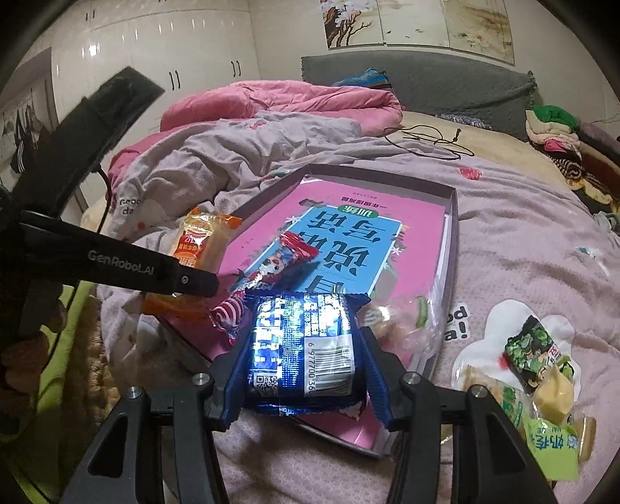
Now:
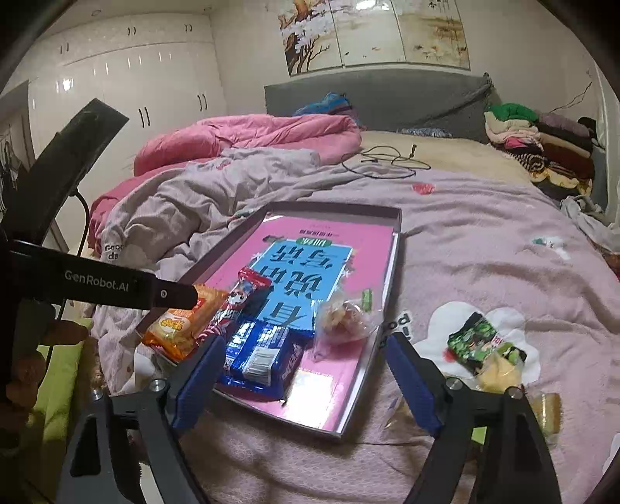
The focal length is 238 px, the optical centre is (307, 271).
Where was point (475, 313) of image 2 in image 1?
[531, 317]
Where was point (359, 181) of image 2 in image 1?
[403, 155]
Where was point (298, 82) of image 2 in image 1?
[337, 55]
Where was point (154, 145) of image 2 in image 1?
[183, 103]
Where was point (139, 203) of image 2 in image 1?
[162, 157]
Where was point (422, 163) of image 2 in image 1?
[465, 149]
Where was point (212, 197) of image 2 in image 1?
[244, 155]
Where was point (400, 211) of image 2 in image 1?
[454, 190]
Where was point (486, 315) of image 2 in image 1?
[541, 321]
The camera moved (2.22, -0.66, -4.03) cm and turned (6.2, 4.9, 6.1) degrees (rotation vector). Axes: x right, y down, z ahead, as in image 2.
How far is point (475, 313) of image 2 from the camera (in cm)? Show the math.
Match in image 1: (531, 317)
Lens distortion: too large to triangulate
Estimated depth ~ 18.4 cm
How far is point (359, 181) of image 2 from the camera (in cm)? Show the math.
Match in image 1: (403, 155)
Lens distortion: too large to triangulate
Estimated depth ~ 53.2 cm
